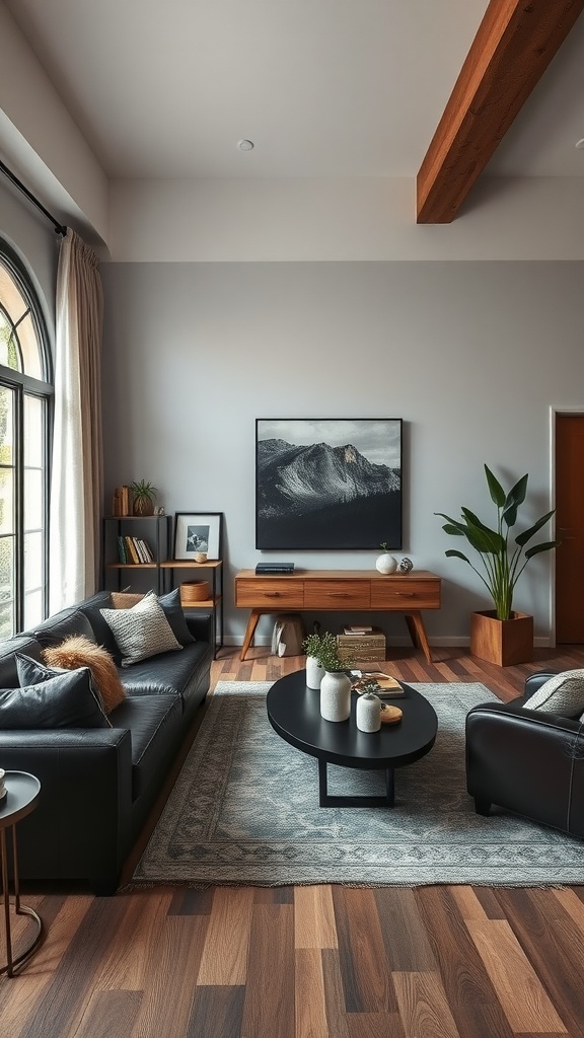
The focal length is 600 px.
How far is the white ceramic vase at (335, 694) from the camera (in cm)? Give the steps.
Edges: (335, 673), (335, 723)
Physical span ≈ 21.5 cm
Span in pixels = 723 - 673 = 50 px
Depth = focal length * physical span / span in pixels = 600 * 21.5 / 50 = 258.0 cm
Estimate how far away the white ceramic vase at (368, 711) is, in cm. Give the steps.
Edges: (369, 694), (369, 733)
Physical span ≈ 16.2 cm
Span in pixels = 733 - 694 = 39 px
Depth = focal length * physical span / span in pixels = 600 * 16.2 / 39 = 249.2 cm
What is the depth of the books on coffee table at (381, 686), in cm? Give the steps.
Edges: (351, 680), (404, 691)
Physical span ≈ 26.4 cm
Span in pixels = sqrt((404 - 351)^2 + (691 - 680)^2) = 54 px
Depth = focal length * physical span / span in pixels = 600 * 26.4 / 54 = 293.3 cm
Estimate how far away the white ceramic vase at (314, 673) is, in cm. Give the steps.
Edges: (315, 658), (315, 690)
Physical span ≈ 16.2 cm
Span in pixels = 690 - 658 = 32 px
Depth = focal length * physical span / span in pixels = 600 * 16.2 / 32 = 303.8 cm
